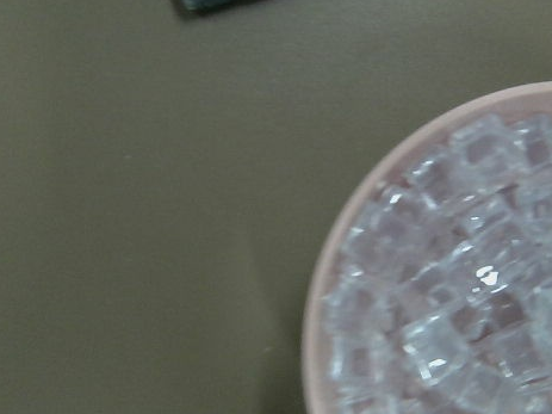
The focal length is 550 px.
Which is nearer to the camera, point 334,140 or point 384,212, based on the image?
point 384,212

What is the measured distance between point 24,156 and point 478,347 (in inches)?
9.64

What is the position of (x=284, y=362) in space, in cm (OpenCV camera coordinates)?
(0.4, 8.2, 29.1)

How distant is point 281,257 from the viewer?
0.955 ft

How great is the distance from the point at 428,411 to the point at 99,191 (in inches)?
7.68

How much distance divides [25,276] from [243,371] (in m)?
0.12

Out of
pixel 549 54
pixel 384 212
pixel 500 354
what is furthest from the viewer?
pixel 549 54

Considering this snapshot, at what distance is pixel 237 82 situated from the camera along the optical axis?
292 millimetres

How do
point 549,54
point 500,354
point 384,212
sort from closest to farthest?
1. point 384,212
2. point 500,354
3. point 549,54

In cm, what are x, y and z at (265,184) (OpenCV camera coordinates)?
(-0.6, -1.2, 29.1)

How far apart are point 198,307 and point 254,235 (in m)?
0.05

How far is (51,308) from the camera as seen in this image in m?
0.29

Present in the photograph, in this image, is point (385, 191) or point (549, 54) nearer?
point (385, 191)

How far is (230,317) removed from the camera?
292mm

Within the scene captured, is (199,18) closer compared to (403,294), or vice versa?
(403,294)

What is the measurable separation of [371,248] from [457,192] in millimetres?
43

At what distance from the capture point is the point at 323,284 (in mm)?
194

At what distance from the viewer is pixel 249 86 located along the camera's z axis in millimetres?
291

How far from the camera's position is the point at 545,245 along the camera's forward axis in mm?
233

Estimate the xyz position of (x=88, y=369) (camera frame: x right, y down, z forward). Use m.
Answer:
(-0.097, 0.085, 0.293)

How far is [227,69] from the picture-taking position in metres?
0.29

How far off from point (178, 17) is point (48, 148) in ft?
0.31

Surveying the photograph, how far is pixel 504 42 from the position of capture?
0.948ft
